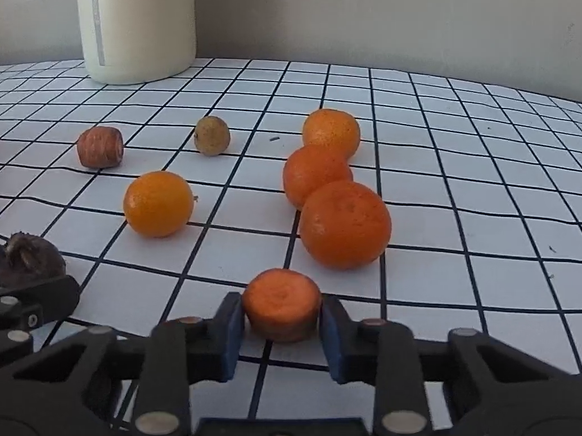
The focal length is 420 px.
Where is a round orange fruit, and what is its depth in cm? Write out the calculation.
Location: (343, 225)
Edge pixels: (299, 225), (391, 225)
Size in the image = 391 - 299 = 92 px
True size: about 4.2 cm
Distance = focal length * true size / size in the image = 420 * 4.2 / 92 = 19.2 cm
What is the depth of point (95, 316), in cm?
17.1
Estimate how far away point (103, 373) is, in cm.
7.5
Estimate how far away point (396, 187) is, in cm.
26.1
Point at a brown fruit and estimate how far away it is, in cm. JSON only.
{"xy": [100, 146], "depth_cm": 25.9}
